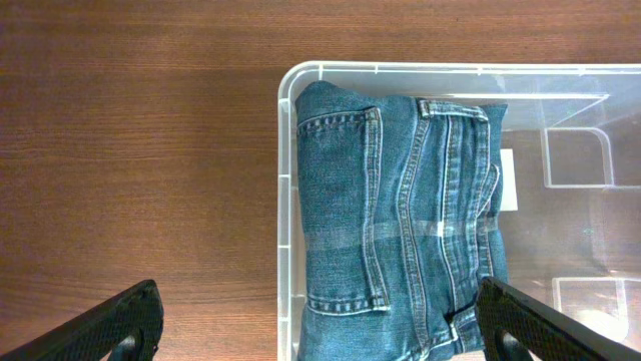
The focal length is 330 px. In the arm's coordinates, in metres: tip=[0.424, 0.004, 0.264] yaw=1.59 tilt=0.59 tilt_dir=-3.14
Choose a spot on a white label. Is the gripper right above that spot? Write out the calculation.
White label: at (511, 199)
Where the gripper would land: (318, 255)
Offset right in the picture ≈ 0.226 m
Offset up in the picture ≈ 0.054 m
Picture right, in the arm's axes = (cos(yaw), sin(yaw)) = (cos(1.59), sin(1.59)) = (-0.019, 1.000)
Picture up, in the arm's axes = (-sin(yaw), cos(yaw)) = (-1.000, -0.019)
Move = offset right × picture right + offset up × picture up = 0.226 × (-0.019, 1.000) + 0.054 × (-1.000, -0.019) = (-0.058, 0.225) m
New position = tip + move = (0.424, 0.004) + (-0.058, 0.225) = (0.366, 0.229) m
Distance to move = √((-0.058)² + 0.225²) = 0.232 m
Lined up (within 0.02 m)? 0.232 ≥ 0.02, so no
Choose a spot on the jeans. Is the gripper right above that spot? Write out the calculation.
Jeans: at (399, 158)
Where the gripper would land: (318, 255)
Offset right in the picture ≈ 0.062 m
Offset up in the picture ≈ 0.073 m
Picture right, in the arm's axes = (cos(yaw), sin(yaw)) = (cos(1.59), sin(1.59)) = (-0.019, 1.000)
Picture up, in the arm's axes = (-sin(yaw), cos(yaw)) = (-1.000, -0.019)
Move = offset right × picture right + offset up × picture up = 0.062 × (-0.019, 1.000) + 0.073 × (-1.000, -0.019) = (-0.074, 0.061) m
New position = tip + move = (0.424, 0.004) + (-0.074, 0.061) = (0.350, 0.065) m
Distance to move = √((-0.074)² + 0.061²) = 0.096 m
Lined up (within 0.02 m)? 0.096 ≥ 0.02, so no
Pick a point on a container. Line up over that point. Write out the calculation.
Container: at (571, 230)
Where the gripper would land: (318, 255)
Offset right in the picture ≈ 0.299 m
Offset up in the picture ≈ 0.018 m
Picture right, in the arm's axes = (cos(yaw), sin(yaw)) = (cos(1.59), sin(1.59)) = (-0.019, 1.000)
Picture up, in the arm's axes = (-sin(yaw), cos(yaw)) = (-1.000, -0.019)
Move = offset right × picture right + offset up × picture up = 0.299 × (-0.019, 1.000) + 0.018 × (-1.000, -0.019) = (-0.024, 0.299) m
New position = tip + move = (0.424, 0.004) + (-0.024, 0.299) = (0.400, 0.303) m
Distance to move = √((-0.024)² + 0.299²) = 0.300 m
Lined up before the move (within 0.02 m)? 0.300 ≥ 0.02, so no
